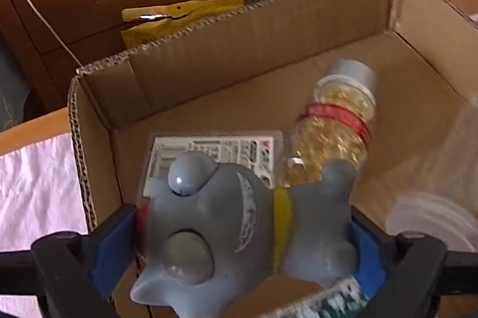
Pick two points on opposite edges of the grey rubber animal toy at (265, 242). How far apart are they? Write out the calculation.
Real size: about 5.9 cm
Endpoints: (139, 235), (355, 248)
Size in pixels = sqrt((355 - 139)^2 + (248 - 235)^2) = 216 px
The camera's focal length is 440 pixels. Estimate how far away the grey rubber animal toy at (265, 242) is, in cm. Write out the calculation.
Distance = focal length * real size / size in pixels = 440 * 5.9 / 216 = 12.0 cm
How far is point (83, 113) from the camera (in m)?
0.253
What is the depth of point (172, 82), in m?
0.300
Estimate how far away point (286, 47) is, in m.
0.318
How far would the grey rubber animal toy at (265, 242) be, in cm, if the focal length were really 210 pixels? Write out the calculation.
Distance = focal length * real size / size in pixels = 210 * 5.9 / 216 = 5.7 cm
